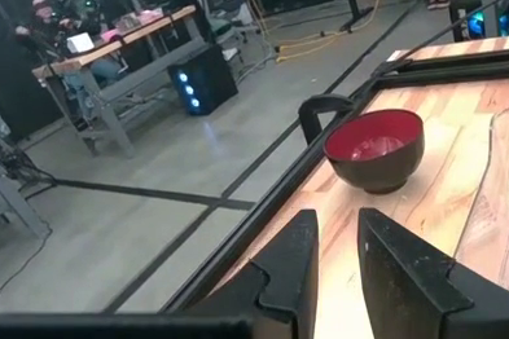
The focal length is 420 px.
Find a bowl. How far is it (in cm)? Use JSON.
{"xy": [381, 168], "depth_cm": 43.2}
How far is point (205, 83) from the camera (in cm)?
384.2
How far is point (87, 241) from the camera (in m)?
2.506
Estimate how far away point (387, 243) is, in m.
0.083
